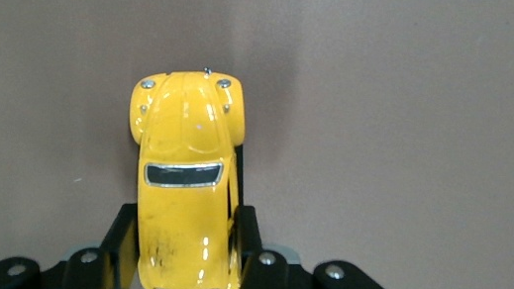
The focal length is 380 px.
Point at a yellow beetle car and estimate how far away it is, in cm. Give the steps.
Location: (185, 113)
Opposite edges: (138, 195), (238, 189)
Apparent span = √((238 − 138)² + (195 − 189)²) = 100 px
Real span ≈ 4.0 cm
Depth = focal length × real span ÷ apparent span = 380 × 4.0 ÷ 100 = 15.2 cm
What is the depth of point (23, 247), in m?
0.18
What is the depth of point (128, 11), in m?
0.17
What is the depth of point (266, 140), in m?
0.17
